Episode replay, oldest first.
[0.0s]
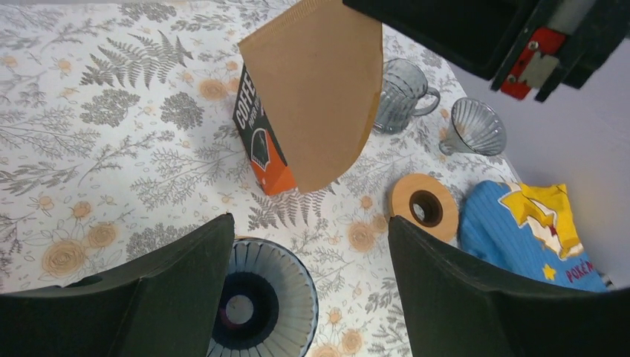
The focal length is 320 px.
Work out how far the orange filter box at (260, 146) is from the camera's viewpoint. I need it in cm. 40.9
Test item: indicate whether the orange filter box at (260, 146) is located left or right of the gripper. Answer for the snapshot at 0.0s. left
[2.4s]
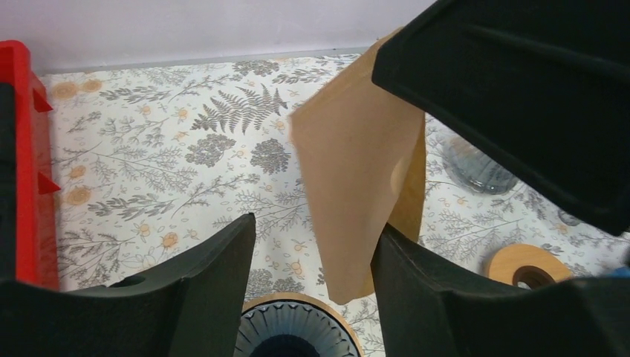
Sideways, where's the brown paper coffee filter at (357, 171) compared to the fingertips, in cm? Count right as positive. 2.0
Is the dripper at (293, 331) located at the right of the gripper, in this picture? Nope.
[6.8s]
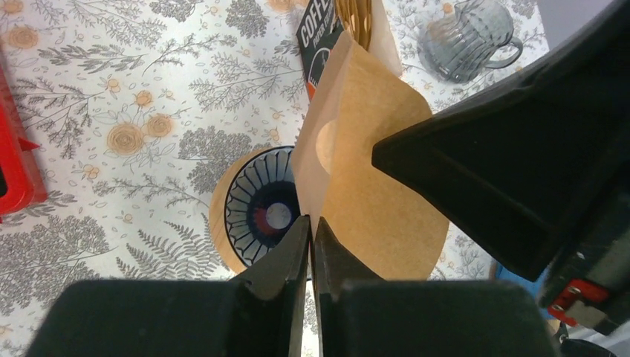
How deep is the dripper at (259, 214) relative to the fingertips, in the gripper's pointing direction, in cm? 7.3
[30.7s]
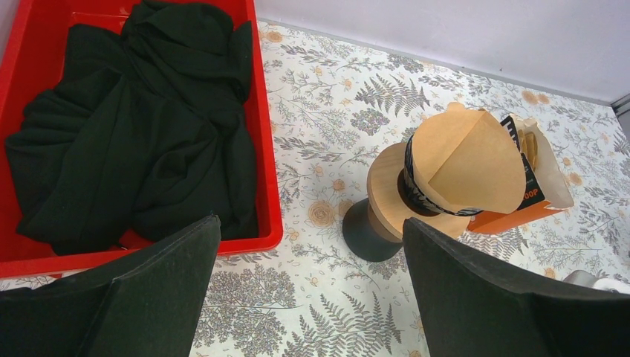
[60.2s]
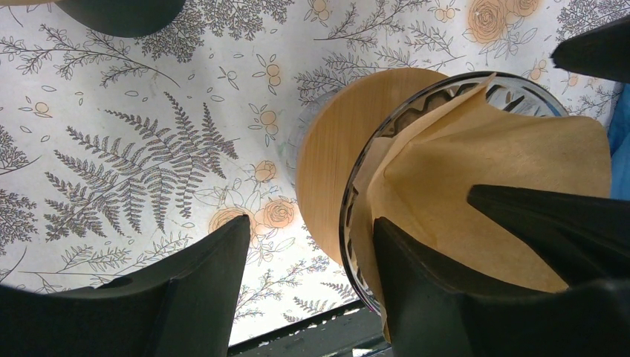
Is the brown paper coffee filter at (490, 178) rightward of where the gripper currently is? Yep.
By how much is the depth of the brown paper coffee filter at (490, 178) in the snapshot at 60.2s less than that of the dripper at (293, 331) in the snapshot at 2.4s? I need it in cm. 10.0
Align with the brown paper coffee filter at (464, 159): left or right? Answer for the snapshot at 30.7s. right
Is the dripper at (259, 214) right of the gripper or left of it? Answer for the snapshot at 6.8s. left
